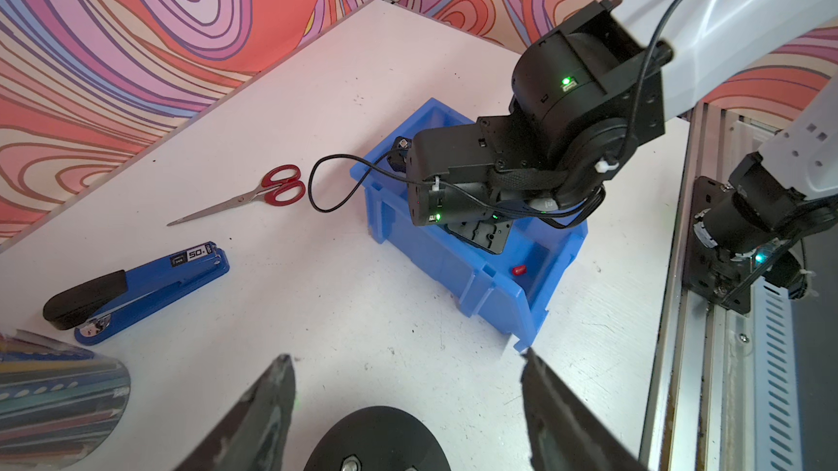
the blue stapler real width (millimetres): 55
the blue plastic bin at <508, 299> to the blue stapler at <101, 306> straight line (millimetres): 400
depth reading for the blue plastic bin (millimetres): 300
